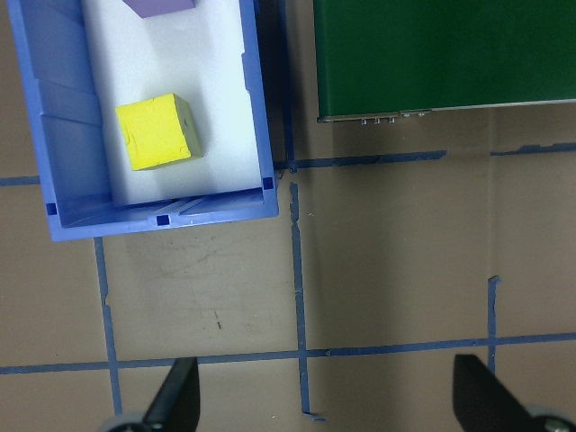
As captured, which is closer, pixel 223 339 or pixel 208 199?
pixel 208 199

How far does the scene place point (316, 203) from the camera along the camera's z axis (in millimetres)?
501

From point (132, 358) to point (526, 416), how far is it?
51.7cm

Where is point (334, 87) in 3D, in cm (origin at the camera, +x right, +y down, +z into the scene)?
(4.2, -12.7, 41.2)

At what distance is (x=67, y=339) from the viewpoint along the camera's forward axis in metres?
0.529

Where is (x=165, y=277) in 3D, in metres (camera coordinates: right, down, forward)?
(-0.157, 0.076, 0.516)

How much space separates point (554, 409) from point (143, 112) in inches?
24.02

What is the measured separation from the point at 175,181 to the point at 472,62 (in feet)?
1.094

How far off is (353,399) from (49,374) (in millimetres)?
394

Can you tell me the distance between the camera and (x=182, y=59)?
452mm

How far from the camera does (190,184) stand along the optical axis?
0.468 m

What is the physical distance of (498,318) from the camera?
0.521 meters

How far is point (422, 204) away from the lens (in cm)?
50.1

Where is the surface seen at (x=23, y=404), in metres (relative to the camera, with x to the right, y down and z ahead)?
(-0.350, 0.246, 0.542)

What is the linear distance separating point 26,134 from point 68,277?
0.586ft

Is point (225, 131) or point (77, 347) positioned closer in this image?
point (225, 131)

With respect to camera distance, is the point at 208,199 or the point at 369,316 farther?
the point at 369,316

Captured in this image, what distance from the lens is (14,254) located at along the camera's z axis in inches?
20.17

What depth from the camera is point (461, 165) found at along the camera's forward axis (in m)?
0.494

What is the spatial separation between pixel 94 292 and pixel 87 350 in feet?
0.258

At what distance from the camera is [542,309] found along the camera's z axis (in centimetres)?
51.9
